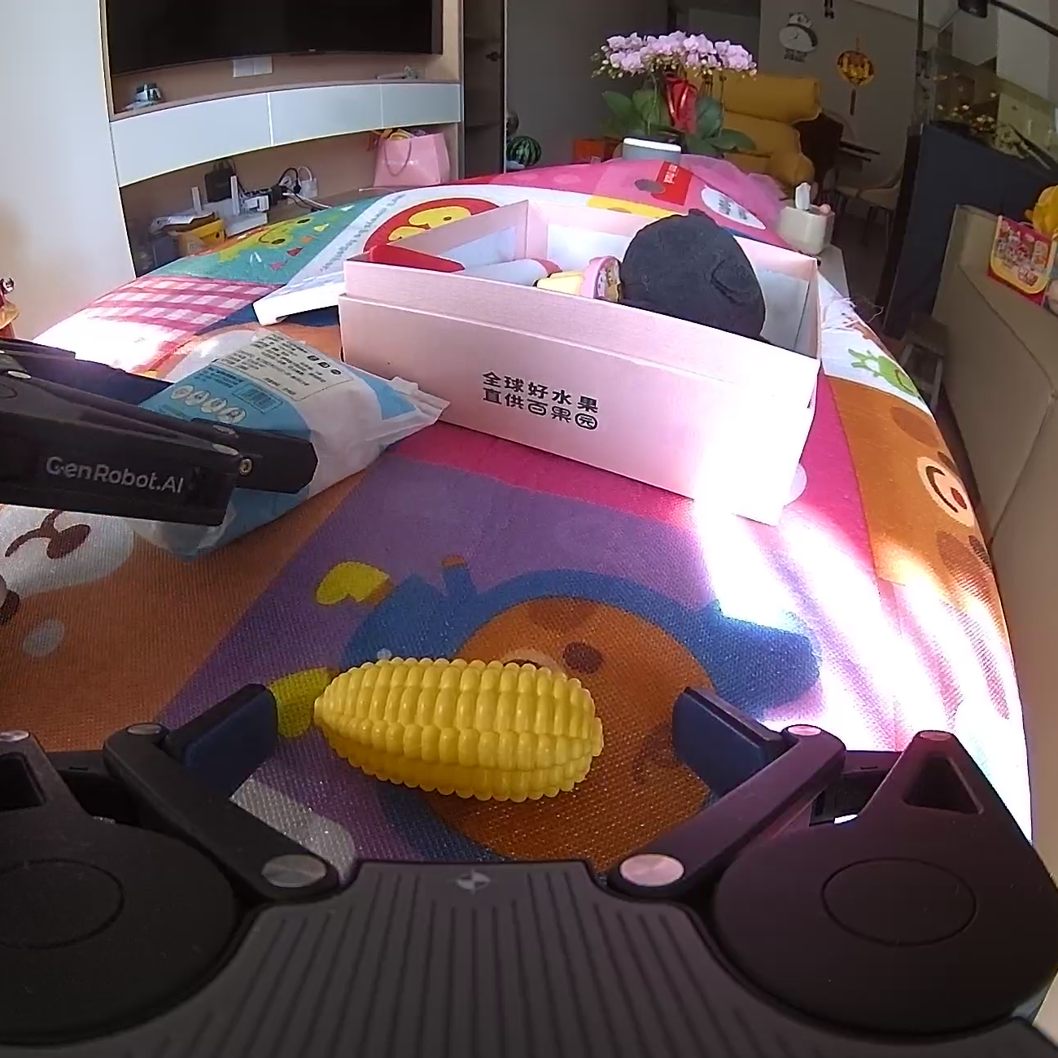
Prompt: Set the gripper width for the toy corn at 464,726: how wide is it?
A) 0.019 m B) 0.030 m C) 0.012 m
Response: B)

Prompt: Work out how far the pink box at 627,407 is from the mat at 871,652.
A) 0.973 m B) 0.243 m C) 0.121 m D) 0.486 m
Response: C)

Prompt: From the camera's point of view, which is nearer: the pink box at 627,407 or the mat at 871,652?
A) the pink box B) the mat
Response: B)

Prompt: Tell me the distance from the viewpoint to the toy corn at 464,726.
A) 0.121 m B) 0.242 m
Response: A)

